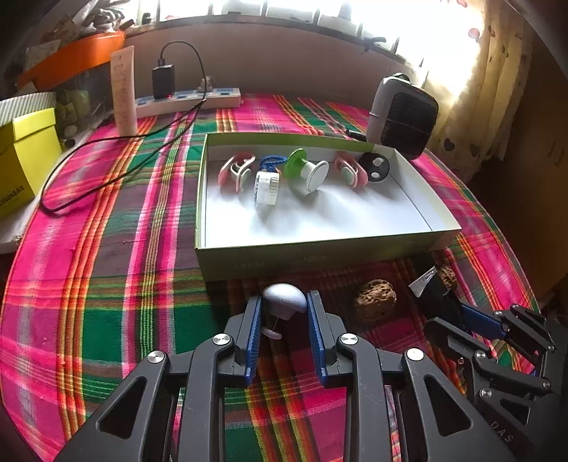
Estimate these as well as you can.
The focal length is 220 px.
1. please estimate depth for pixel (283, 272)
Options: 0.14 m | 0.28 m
0.14 m
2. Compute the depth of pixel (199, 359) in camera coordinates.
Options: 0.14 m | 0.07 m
0.07 m
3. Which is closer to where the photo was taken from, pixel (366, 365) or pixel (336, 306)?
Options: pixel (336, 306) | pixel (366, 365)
pixel (366, 365)
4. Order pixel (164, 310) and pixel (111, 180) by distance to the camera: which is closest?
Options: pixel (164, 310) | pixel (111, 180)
pixel (164, 310)
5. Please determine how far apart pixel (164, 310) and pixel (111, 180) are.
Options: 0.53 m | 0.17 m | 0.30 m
0.17 m
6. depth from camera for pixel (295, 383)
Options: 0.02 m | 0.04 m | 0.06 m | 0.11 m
0.11 m
